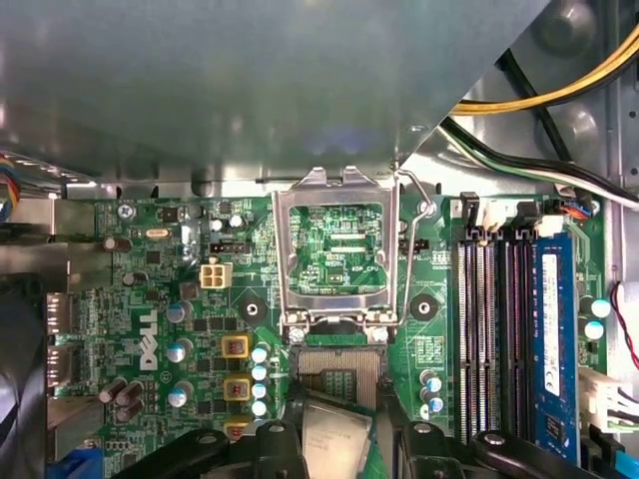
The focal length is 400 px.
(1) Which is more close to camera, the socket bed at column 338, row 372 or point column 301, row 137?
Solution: Point column 301, row 137.
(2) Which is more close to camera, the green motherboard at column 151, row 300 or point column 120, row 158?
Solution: Point column 120, row 158.
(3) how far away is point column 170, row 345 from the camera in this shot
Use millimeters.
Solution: Estimated at 165 mm.
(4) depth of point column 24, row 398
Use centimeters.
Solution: The depth is 12.0 cm.
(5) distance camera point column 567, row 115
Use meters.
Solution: 0.184 m.
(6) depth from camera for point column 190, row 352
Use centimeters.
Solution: Depth: 17.3 cm.
